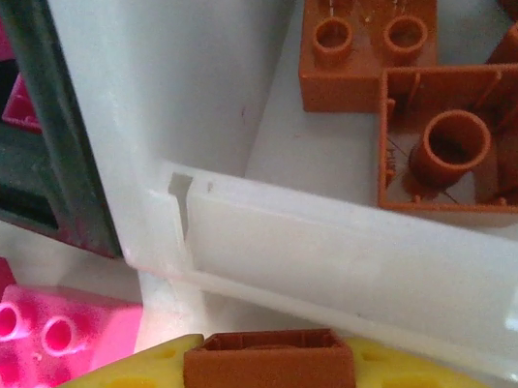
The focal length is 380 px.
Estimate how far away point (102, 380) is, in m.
0.07
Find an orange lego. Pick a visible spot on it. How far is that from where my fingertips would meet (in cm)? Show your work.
Where the fingertips would meet: pixel (263, 358), depth: about 9.3 cm
Orange lego: pixel (367, 26), depth: about 8.9 cm
Ahead = object depth - fingertip depth = 8.9 - 9.3 = -0.4 cm
Right of the fingertips: about 2.5 cm
Down from the fingertips: about -8.0 cm
Distance = sqrt(ahead^2 + right^2 + down^2) = sqrt((-0.4)^2 + 2.5^2 + (-8.0)^2) = 8.4 cm
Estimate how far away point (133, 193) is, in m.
0.07
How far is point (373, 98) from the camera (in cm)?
9.6
